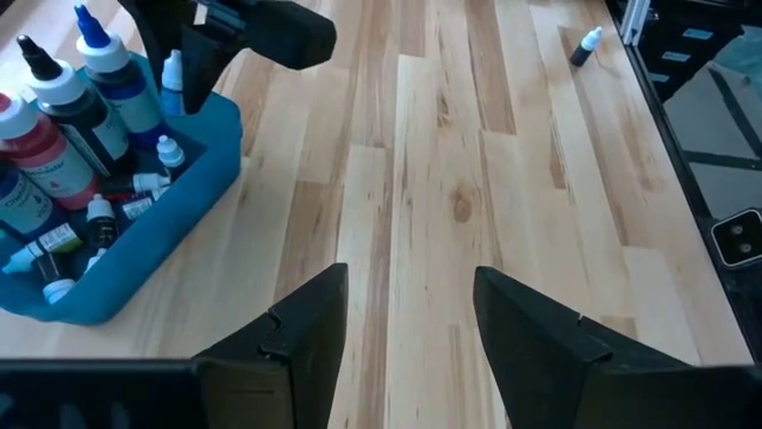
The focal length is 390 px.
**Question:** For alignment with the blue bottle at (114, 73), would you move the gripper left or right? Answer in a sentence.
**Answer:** In this image, the blue bottle at (114, 73) sits on the gripper's left.

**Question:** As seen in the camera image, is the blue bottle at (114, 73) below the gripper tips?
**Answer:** No.

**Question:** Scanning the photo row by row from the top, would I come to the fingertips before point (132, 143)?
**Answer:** No.

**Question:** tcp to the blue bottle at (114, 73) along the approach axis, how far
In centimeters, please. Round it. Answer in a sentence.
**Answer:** Along the tool axis, the blue bottle at (114, 73) sits beyond the tool tip by 20 centimetres.

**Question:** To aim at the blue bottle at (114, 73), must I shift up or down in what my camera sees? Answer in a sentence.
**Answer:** Per the wrist feed, pointing the jaws at the blue bottle at (114, 73) needs a move up.

